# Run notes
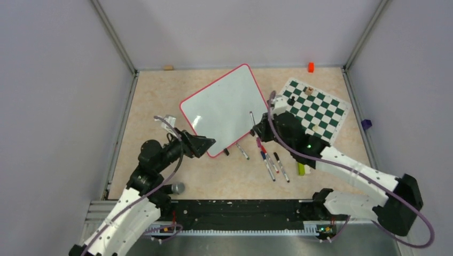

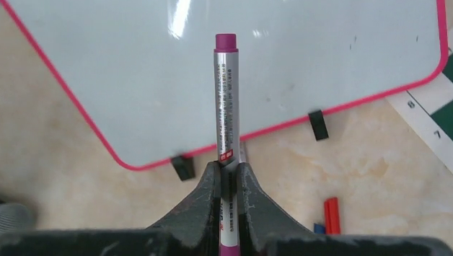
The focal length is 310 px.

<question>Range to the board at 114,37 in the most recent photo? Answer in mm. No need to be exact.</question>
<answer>285 mm</answer>
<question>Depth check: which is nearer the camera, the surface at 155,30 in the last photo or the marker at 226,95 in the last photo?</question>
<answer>the marker at 226,95 in the last photo</answer>
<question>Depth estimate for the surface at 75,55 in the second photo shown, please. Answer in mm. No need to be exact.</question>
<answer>297 mm</answer>
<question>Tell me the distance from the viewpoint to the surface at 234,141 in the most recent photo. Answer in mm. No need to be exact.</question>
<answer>140 mm</answer>
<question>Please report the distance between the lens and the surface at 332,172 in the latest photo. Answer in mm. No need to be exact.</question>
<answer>310 mm</answer>
